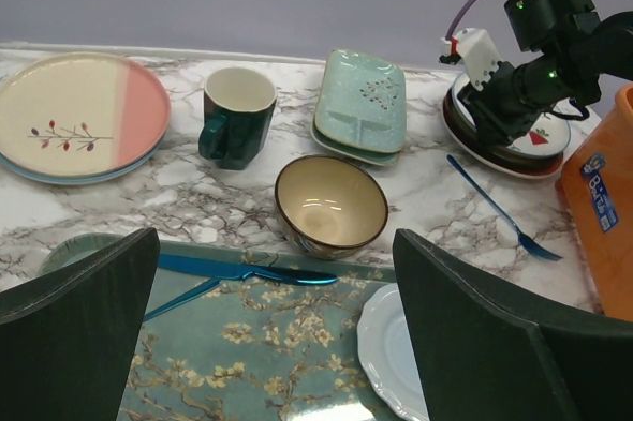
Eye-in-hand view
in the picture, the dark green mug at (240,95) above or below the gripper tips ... Above
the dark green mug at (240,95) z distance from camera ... 47.8cm
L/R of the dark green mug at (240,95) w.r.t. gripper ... Left
